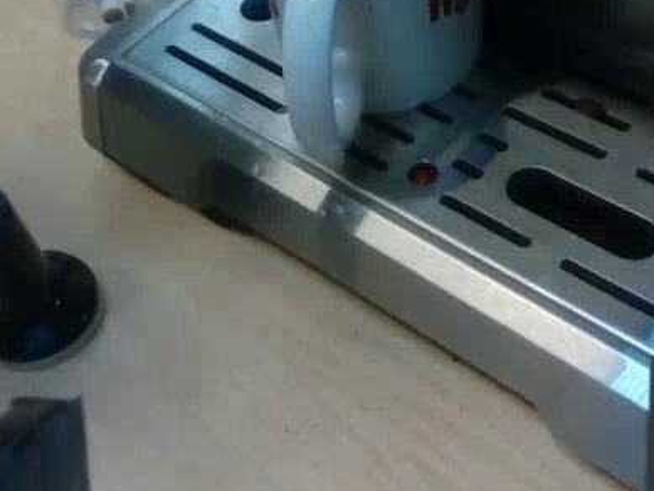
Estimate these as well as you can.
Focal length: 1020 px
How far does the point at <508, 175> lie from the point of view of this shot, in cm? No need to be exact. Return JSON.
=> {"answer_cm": 36}
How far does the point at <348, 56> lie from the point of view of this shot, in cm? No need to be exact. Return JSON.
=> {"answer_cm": 36}
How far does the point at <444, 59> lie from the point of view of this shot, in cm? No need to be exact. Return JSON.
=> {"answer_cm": 37}
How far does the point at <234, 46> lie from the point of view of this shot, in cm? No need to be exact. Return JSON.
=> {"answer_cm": 42}
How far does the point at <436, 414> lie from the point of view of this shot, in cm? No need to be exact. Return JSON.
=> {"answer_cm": 37}
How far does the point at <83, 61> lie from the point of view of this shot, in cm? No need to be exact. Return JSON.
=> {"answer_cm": 42}
